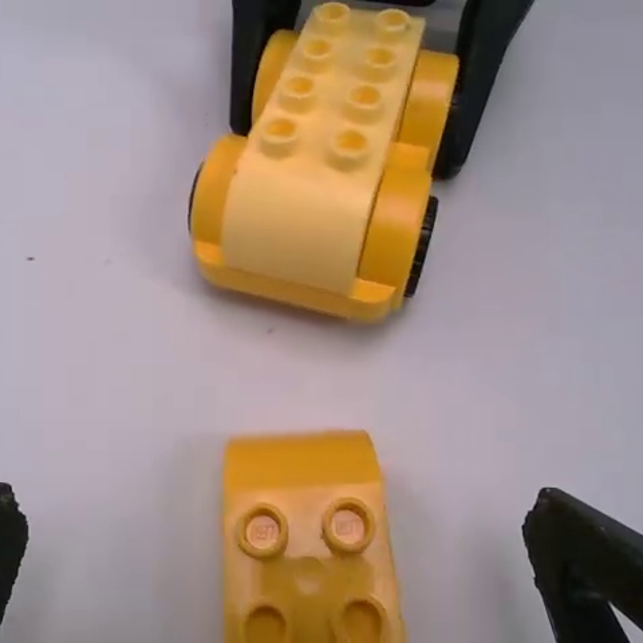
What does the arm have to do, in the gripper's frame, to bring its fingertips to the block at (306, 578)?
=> 0.2 in right, then 0.4 in down, then 0.2 in back.
